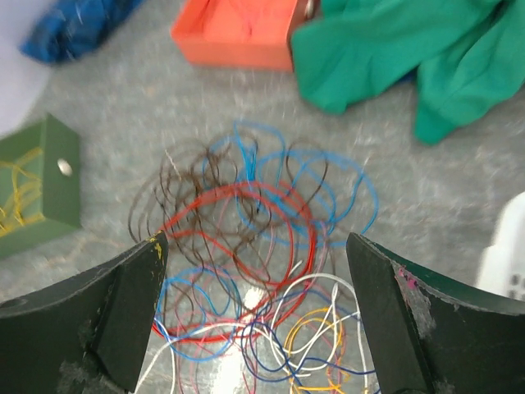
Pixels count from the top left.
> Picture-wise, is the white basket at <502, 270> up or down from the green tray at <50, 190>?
down
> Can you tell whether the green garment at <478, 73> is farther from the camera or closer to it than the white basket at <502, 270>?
farther
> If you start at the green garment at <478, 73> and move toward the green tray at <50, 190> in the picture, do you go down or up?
down
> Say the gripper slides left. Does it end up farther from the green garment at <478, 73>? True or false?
true
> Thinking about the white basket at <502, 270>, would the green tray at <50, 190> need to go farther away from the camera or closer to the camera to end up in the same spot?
closer
